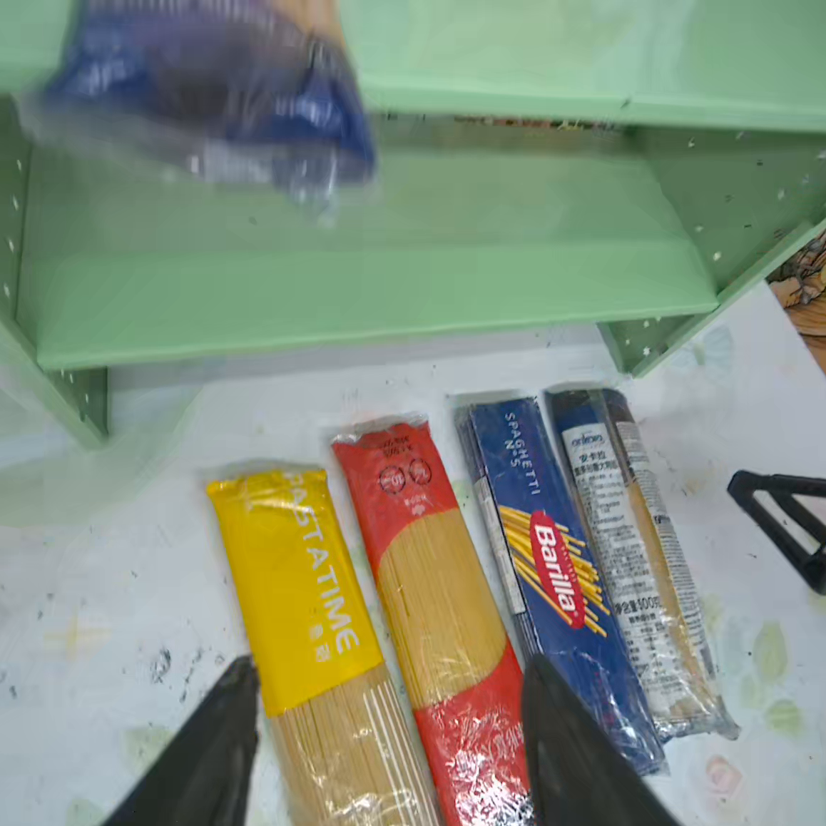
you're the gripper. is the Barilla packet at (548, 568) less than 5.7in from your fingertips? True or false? False.
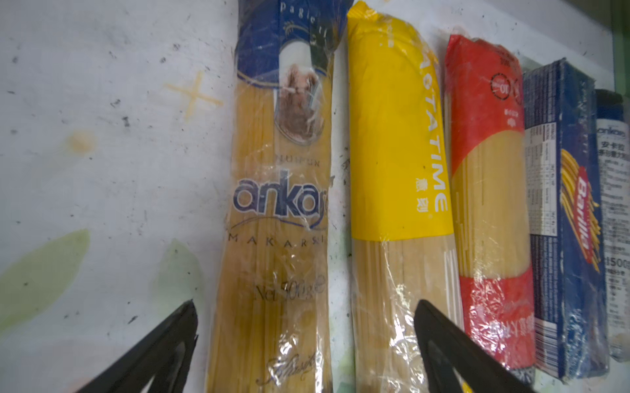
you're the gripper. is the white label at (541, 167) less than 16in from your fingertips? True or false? True.
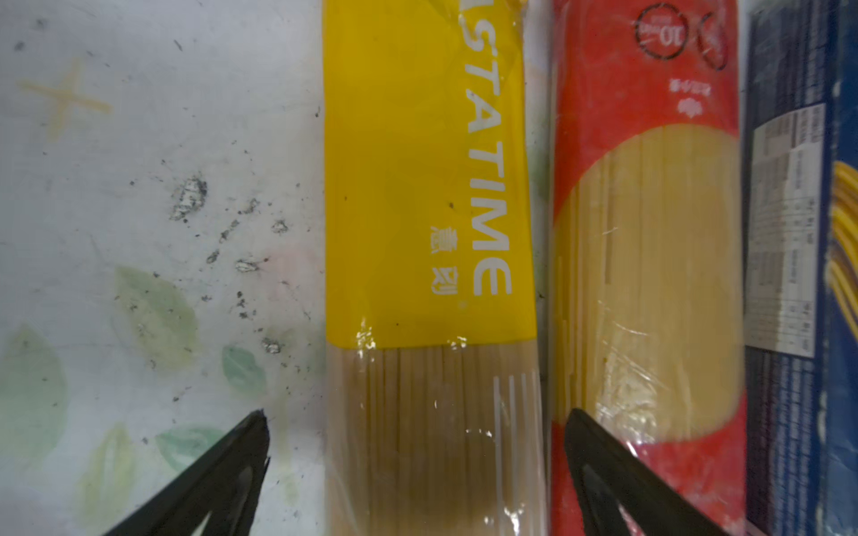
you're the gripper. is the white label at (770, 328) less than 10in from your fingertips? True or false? True.
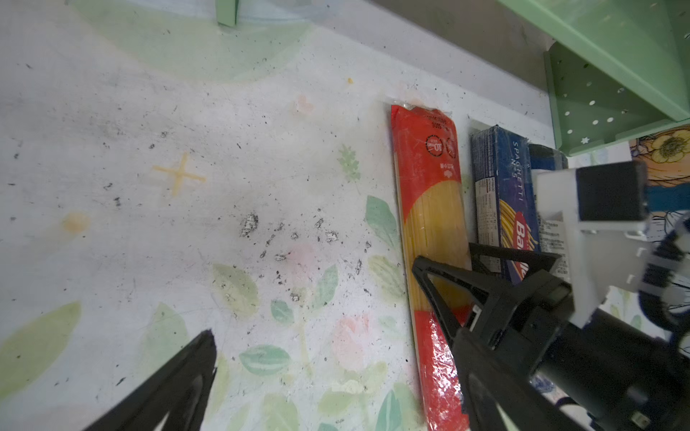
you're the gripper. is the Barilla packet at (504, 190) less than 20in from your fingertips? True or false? True.
